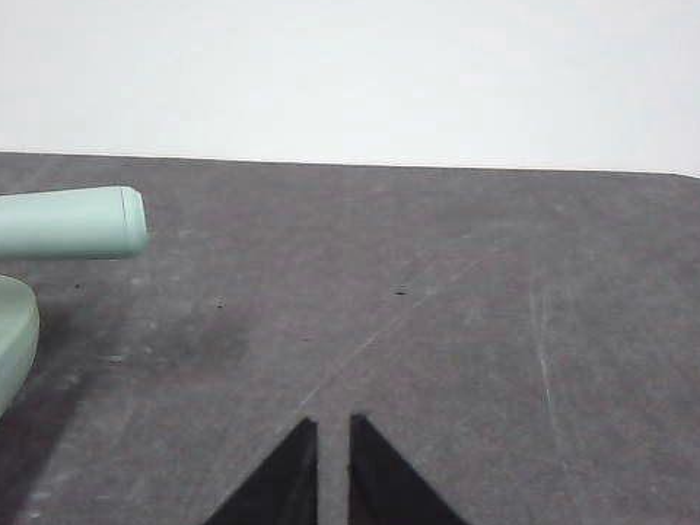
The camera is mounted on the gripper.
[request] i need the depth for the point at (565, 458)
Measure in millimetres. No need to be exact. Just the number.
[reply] 324
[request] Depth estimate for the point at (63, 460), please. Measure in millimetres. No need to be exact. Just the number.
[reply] 303
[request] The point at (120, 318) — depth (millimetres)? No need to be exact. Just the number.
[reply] 416
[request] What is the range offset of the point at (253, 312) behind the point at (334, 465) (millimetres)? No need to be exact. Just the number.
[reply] 123
